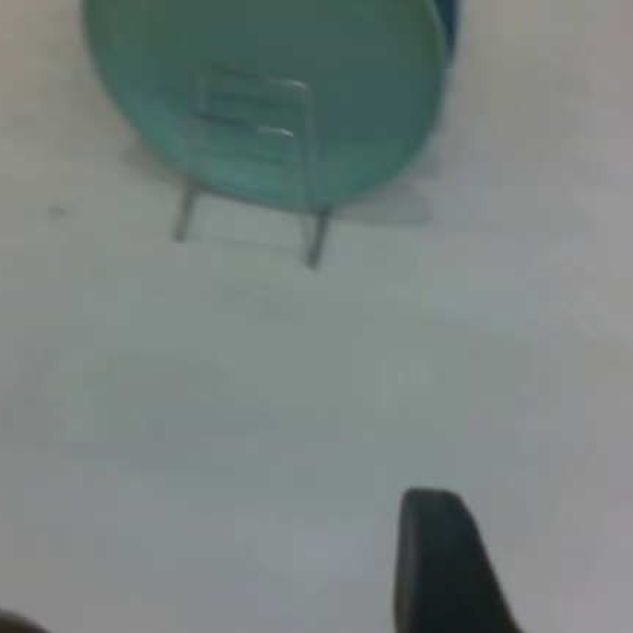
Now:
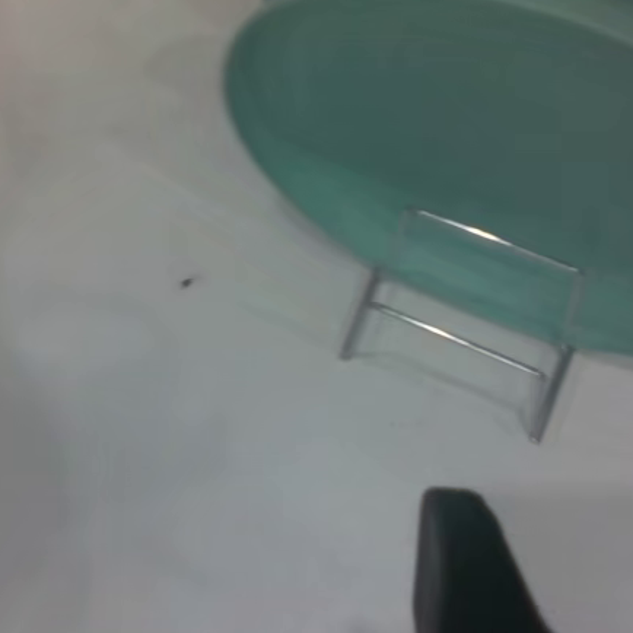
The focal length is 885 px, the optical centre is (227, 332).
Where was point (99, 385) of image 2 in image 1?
out of view
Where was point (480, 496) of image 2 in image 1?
[283, 306]
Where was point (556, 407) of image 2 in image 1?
[323, 249]
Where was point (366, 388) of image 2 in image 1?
[196, 256]
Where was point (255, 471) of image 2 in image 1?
[122, 317]
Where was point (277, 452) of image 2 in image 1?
[137, 303]
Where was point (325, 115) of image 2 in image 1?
[147, 34]
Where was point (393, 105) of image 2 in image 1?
[187, 7]
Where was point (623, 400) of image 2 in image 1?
[365, 239]
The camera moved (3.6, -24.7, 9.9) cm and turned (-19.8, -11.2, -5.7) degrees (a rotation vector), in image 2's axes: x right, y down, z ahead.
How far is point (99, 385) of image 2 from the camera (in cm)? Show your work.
Match in image 1: out of view, so can't triangulate
Depth by eye ≈ 41.1 cm
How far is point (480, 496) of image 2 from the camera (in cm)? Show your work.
Match in image 1: (283, 306)
Lens distortion: small
Without the rotation = (283, 306) rotated by (19.8, 11.2, 5.7) degrees = (493, -7)
Parallax in y = -7 − 496 = -503 px
Pixels from centre = -7 − 332 = -339 px
Depth = (focal length × move down − pixels from centre × move ahead) ÷ parallax = (885 × (-24.7) − (-339) × 9.9) ÷ (-503) = (-21859.5 − (-3356.1)) ÷ (-503) = -18503.4 ÷ (-503) = 36.8 cm
